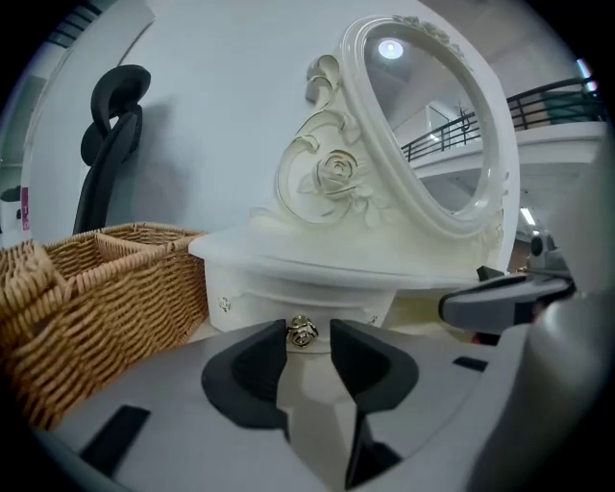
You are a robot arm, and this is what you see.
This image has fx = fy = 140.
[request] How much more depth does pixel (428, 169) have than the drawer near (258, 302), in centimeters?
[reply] 228.8 cm.
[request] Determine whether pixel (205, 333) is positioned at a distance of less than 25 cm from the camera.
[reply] Yes.
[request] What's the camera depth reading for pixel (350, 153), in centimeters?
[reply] 18.1 cm.
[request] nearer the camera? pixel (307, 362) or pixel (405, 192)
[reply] Pixel (307, 362).
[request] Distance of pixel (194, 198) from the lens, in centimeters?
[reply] 23.3 cm.
